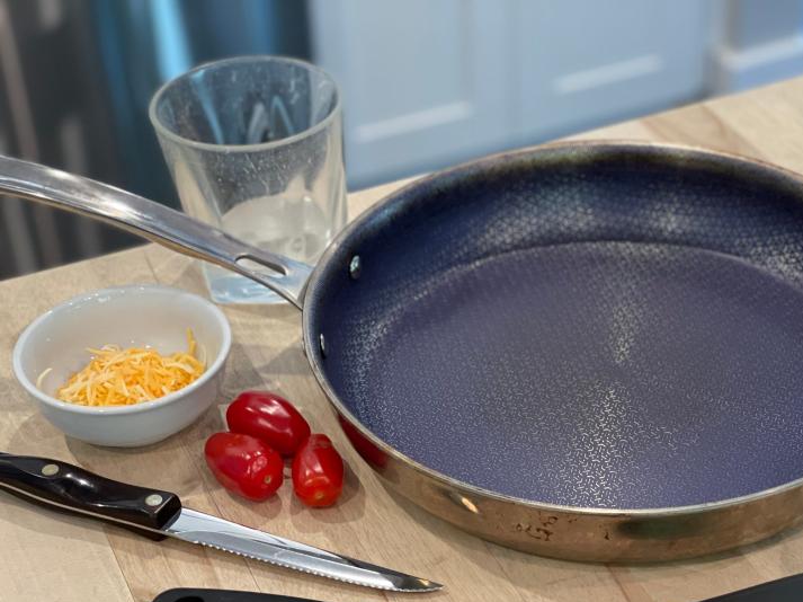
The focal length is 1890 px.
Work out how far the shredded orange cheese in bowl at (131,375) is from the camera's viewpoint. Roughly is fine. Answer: roughly 81 cm
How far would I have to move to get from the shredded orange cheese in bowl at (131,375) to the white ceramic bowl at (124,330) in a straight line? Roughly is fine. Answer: roughly 4 cm
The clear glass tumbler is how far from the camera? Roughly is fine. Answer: roughly 87 cm
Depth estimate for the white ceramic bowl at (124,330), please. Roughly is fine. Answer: roughly 84 cm
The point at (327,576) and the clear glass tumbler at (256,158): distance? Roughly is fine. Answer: roughly 22 cm
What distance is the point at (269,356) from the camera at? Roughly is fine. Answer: roughly 87 cm
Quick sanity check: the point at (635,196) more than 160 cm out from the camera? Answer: no
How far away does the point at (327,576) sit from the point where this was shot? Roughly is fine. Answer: roughly 75 cm
